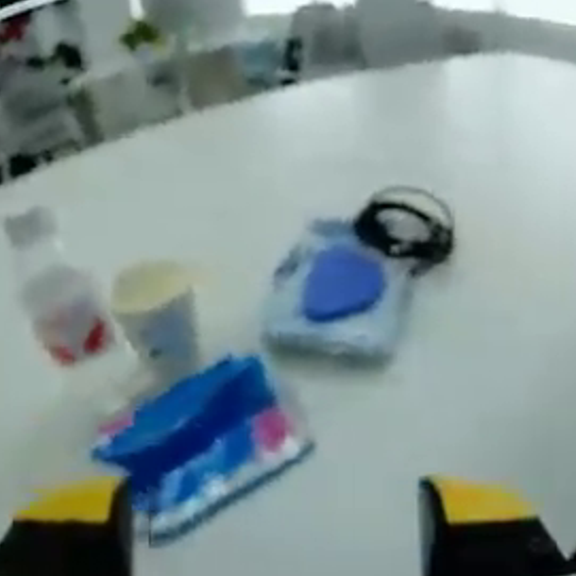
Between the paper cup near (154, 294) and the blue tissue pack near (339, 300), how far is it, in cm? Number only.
16.4
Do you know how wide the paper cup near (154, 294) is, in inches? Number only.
2.2
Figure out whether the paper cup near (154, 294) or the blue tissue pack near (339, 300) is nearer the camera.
paper cup
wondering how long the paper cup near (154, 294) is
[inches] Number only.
3.7
